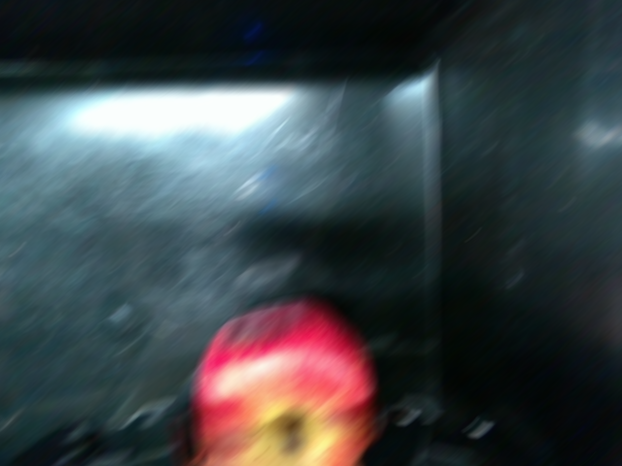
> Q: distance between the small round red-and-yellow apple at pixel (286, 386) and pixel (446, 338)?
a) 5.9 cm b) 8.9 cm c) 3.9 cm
b)
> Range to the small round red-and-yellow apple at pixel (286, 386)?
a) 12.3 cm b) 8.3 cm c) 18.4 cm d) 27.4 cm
a)
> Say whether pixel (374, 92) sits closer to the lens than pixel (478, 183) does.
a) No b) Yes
a)
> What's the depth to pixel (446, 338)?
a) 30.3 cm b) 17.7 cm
b)
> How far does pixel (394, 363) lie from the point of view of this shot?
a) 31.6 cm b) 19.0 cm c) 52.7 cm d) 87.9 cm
b)
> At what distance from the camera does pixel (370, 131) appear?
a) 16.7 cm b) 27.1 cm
a)
